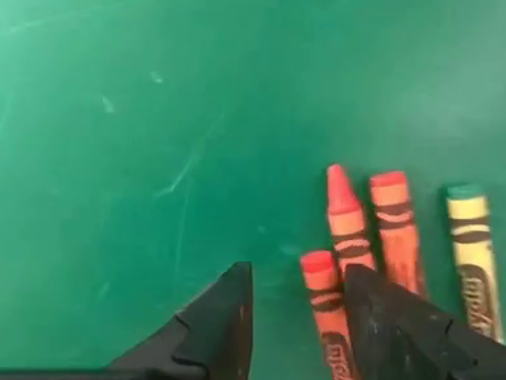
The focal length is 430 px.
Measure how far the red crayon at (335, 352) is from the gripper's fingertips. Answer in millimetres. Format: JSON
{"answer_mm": 23}
